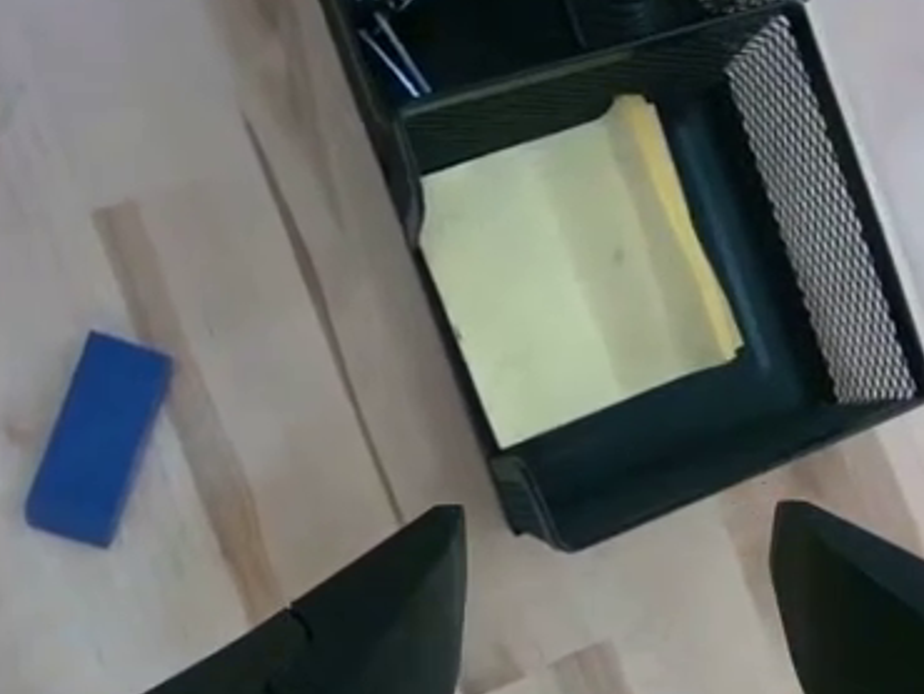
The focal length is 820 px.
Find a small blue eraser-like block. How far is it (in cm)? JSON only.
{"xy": [96, 433], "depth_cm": 19.6}
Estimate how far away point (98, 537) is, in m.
0.197
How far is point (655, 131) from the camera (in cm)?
23.3
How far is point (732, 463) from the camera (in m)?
0.218
